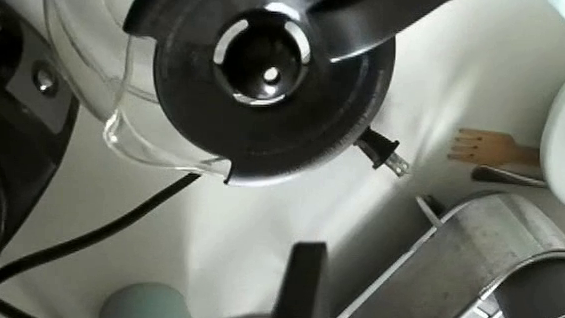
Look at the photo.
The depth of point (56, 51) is 15 in.
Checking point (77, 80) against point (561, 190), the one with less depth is point (77, 80).
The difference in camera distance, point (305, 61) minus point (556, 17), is -8 in.
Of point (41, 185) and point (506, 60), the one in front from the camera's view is point (41, 185).
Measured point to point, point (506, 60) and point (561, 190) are 4 in apart.
